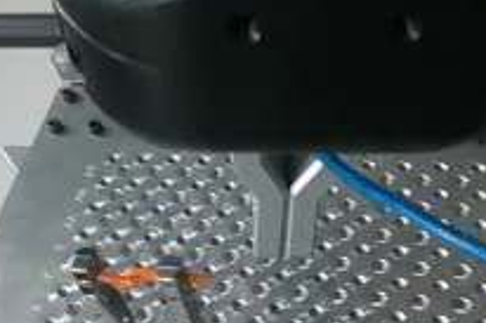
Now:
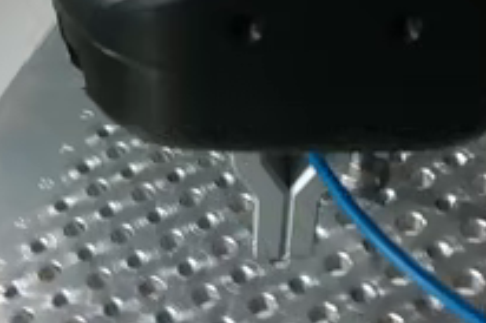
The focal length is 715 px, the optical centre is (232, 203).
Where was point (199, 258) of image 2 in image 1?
out of view
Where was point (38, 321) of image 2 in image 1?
out of view
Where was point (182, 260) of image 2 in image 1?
out of view
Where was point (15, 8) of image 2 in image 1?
out of view
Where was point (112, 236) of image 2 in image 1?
out of view
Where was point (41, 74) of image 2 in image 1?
out of view
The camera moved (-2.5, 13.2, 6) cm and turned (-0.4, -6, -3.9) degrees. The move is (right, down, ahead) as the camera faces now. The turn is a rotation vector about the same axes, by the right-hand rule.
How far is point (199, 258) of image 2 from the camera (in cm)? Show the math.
Match in image 1: out of view, so can't triangulate
Depth by eye ~ 24.6 cm
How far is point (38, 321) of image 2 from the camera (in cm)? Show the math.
Match in image 1: out of view, so can't triangulate
Depth by eye ~ 24.2 cm
